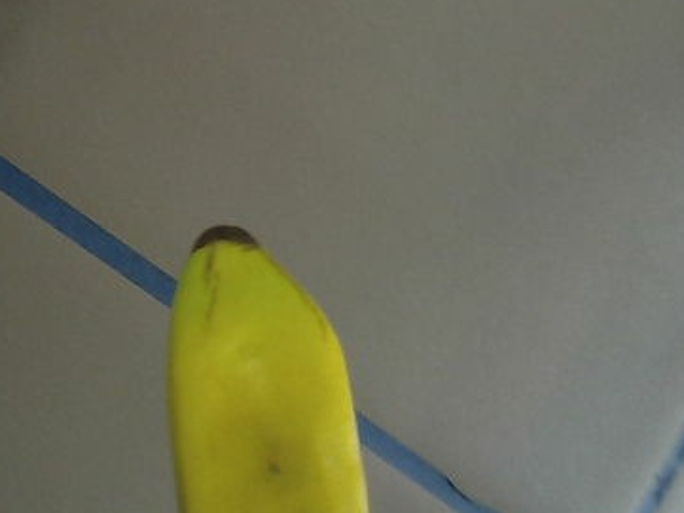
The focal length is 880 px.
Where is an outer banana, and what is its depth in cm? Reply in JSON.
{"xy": [271, 495], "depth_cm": 14.6}
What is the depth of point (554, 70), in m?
0.385
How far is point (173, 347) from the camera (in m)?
0.162
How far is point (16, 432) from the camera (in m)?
0.318
